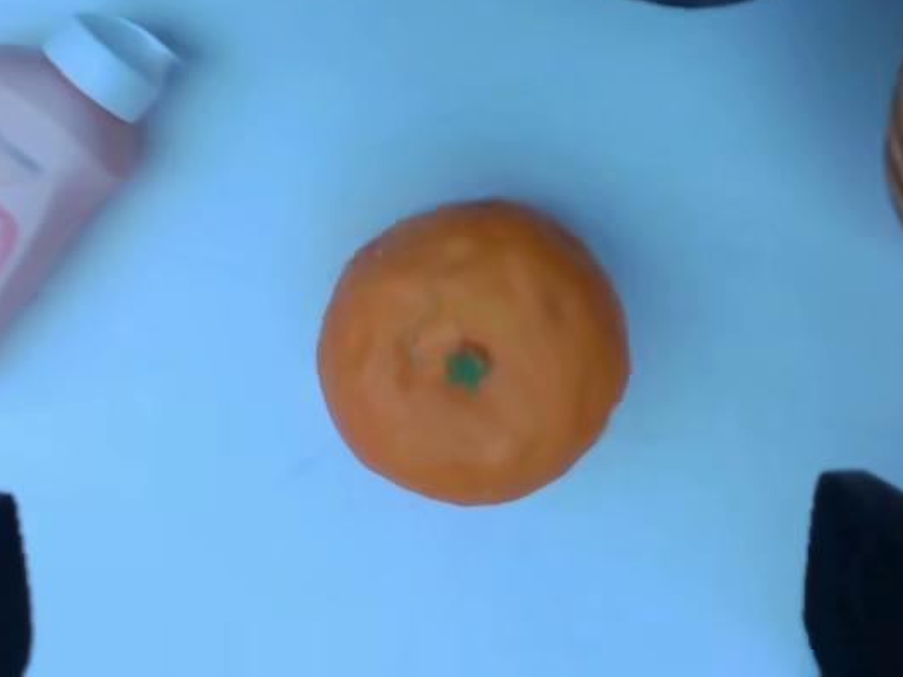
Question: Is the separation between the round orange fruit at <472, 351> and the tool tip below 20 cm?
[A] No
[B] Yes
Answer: B

